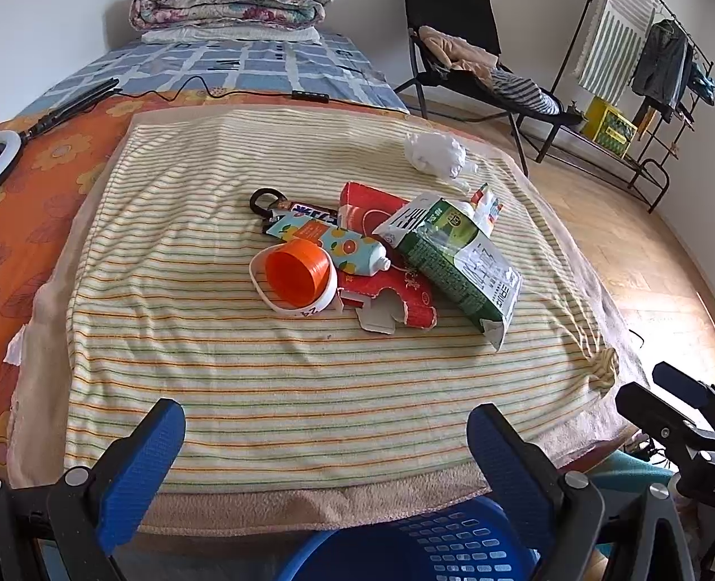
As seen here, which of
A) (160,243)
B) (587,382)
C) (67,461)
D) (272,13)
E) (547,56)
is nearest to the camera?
(67,461)

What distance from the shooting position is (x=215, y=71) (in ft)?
2.253

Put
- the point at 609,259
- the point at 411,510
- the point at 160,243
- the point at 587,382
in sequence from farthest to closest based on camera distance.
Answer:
the point at 609,259 > the point at 587,382 > the point at 160,243 > the point at 411,510

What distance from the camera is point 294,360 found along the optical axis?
234 mm

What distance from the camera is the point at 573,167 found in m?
1.840

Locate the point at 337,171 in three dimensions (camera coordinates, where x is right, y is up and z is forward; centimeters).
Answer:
(-2.1, 13.9, 39.0)

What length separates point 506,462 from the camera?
0.081 m

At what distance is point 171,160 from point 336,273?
0.831 ft

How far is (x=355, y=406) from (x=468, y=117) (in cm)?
197.4

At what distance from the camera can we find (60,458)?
0.451 ft

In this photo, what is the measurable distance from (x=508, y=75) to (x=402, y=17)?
0.743m

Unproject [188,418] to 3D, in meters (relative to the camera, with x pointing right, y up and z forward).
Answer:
(-0.105, -0.081, 0.189)

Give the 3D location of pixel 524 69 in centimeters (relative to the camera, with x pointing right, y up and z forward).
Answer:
(99.5, 127.0, 154.0)

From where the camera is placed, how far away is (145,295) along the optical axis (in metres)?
0.227

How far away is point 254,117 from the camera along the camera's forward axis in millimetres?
430

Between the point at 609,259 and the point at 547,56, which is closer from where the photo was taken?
the point at 609,259

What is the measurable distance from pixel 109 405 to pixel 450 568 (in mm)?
421

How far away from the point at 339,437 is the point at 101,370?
168mm

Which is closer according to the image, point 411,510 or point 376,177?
point 411,510

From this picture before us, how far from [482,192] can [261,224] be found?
28.5cm

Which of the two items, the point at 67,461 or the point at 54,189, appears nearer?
the point at 67,461

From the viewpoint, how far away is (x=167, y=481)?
15.6 cm

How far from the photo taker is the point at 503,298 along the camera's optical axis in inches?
11.08
